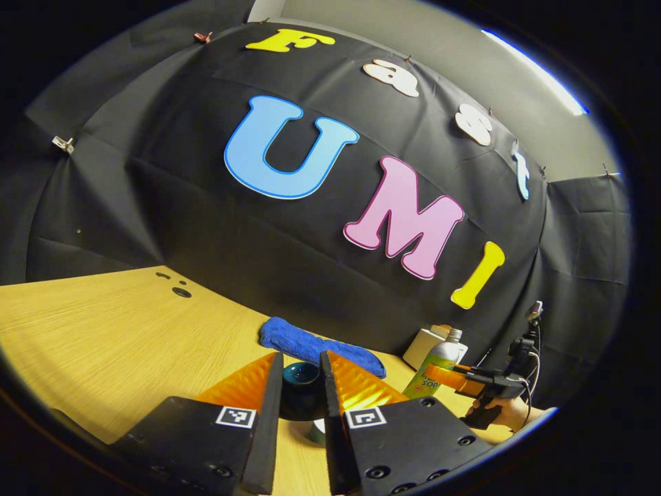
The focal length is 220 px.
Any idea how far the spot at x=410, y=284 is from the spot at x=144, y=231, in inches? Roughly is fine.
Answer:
My estimate is 32 in.
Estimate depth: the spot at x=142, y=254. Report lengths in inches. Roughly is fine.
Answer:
It's 18 in away.
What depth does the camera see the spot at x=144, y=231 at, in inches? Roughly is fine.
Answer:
Estimated at 18 in.
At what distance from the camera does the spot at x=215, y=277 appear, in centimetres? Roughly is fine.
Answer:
55 cm from the camera.
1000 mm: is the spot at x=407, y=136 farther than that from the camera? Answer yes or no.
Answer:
No.
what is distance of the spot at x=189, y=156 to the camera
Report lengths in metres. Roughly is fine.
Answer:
That's 0.47 m.
